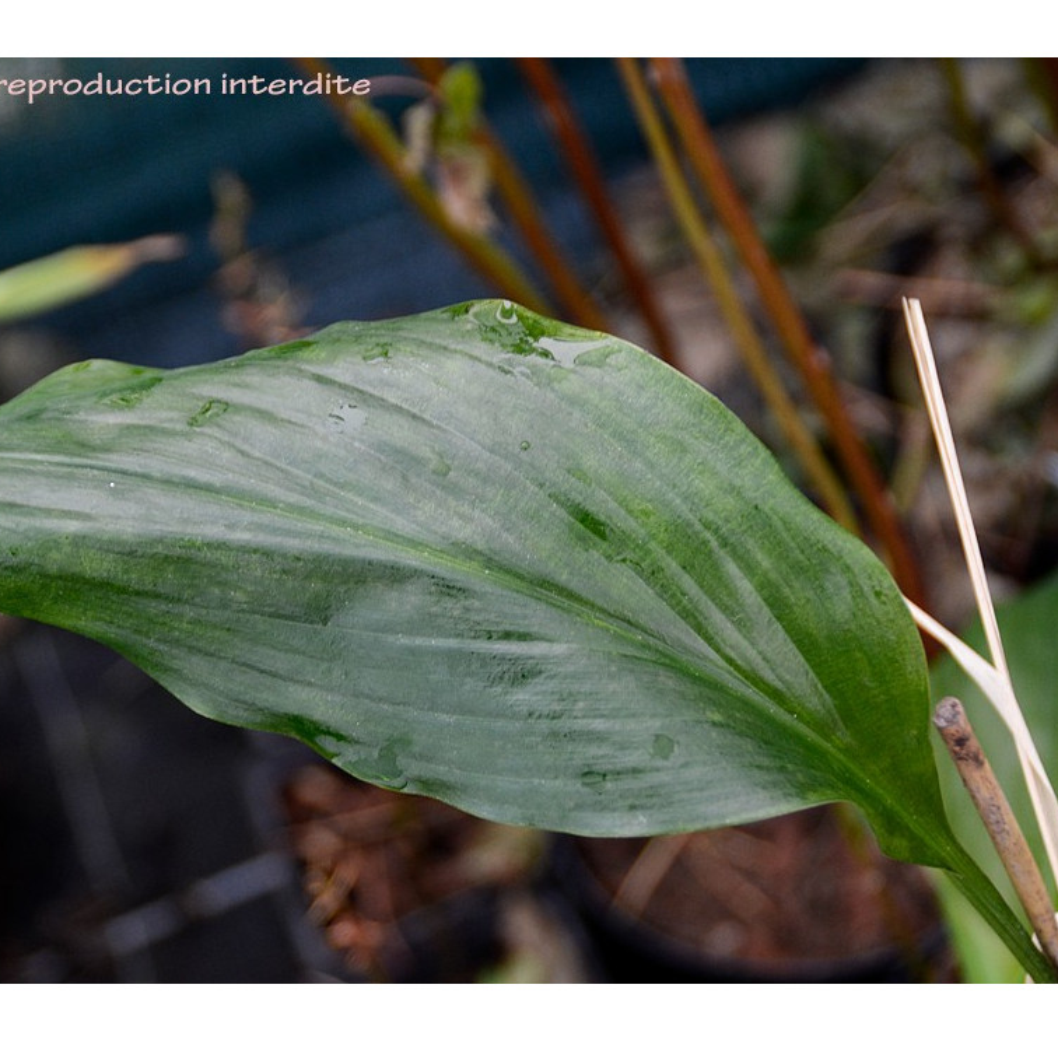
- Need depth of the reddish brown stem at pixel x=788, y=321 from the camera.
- 47.2 cm from the camera.
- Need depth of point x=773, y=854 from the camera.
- 67.3 cm from the camera.
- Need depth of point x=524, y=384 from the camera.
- 35.4 cm from the camera.
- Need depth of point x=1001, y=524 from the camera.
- 66.1 cm from the camera.
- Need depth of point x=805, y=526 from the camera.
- 35.1 cm from the camera.
